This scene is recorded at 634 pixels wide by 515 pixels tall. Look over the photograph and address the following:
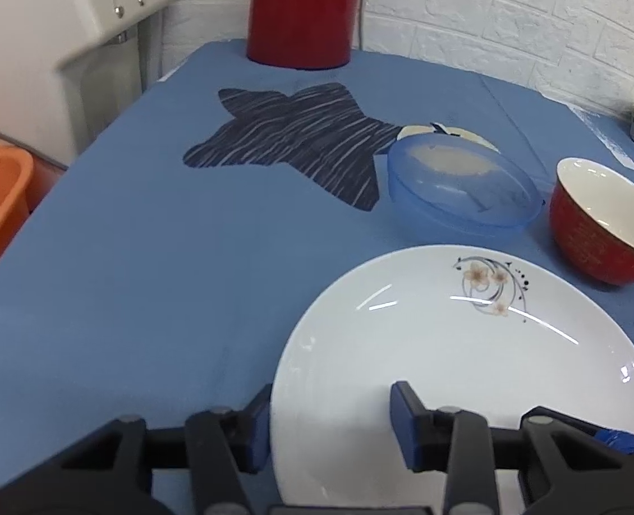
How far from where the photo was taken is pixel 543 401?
16.8 centimetres

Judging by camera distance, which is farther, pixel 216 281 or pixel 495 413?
pixel 216 281

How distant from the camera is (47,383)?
17.1cm

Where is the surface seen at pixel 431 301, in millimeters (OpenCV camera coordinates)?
(54, 21, 193)

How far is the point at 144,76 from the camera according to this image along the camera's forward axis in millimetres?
619

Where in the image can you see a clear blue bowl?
(462,193)

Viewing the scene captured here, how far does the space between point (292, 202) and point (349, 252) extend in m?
0.059

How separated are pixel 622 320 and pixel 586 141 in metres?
0.338

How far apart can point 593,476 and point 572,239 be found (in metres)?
0.232

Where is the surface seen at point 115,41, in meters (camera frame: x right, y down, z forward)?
(-0.263, -0.281, 0.441)

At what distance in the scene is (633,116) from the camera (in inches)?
20.39

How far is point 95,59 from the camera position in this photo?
0.456 m

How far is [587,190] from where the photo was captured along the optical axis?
0.282 meters

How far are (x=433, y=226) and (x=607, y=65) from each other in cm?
59.6

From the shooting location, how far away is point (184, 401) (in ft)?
0.579

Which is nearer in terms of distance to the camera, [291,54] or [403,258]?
[403,258]

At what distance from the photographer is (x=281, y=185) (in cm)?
29.8

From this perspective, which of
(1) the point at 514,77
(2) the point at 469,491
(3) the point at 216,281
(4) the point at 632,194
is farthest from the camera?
(1) the point at 514,77

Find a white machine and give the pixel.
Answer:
(30, 19)
